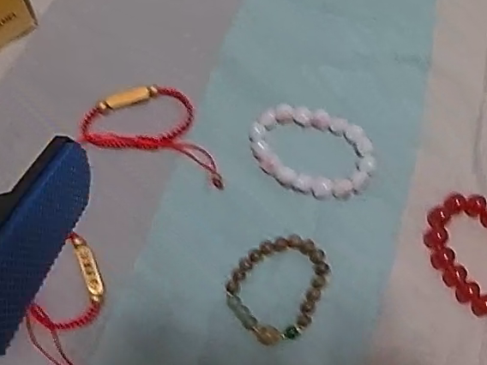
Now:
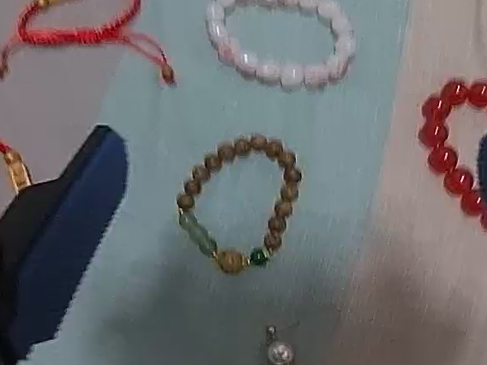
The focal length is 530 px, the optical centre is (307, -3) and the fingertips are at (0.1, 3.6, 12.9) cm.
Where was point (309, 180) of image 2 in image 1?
[335, 272]
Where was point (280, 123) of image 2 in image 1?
[312, 226]
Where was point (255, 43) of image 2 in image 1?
[291, 158]
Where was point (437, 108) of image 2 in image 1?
[440, 217]
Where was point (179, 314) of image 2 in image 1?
out of view
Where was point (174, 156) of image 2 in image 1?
[224, 249]
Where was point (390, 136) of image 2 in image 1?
[401, 239]
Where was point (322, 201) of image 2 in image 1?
[344, 289]
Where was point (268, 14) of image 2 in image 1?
[303, 133]
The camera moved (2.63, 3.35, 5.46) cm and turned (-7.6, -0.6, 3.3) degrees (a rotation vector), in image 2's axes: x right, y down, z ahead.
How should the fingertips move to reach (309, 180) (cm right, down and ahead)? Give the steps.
Same point in image 1: (335, 272)
Lens distortion: too large to triangulate
Estimated depth ≈ 23.9 cm
Right of the camera ≈ 0.1 cm
Down from the camera ≈ 8.6 cm
From the fingertips = (right, down, depth) - fingertips = (0.1, 8.6, 23.9) - (0.1, 3.6, 12.9) = (0.0, 5.0, 11.0) cm
Between the fingers? no
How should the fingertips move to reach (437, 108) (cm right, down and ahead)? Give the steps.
Same point in image 1: (440, 217)
Lens distortion: too large to triangulate
Estimated depth ≈ 25.3 cm
Right of the camera ≈ 6.4 cm
Down from the camera ≈ 5.5 cm
From the fingertips = (right, down, depth) - fingertips = (6.4, 5.5, 25.3) - (0.1, 3.6, 12.9) = (6.3, 1.9, 12.4) cm
Between the fingers? no
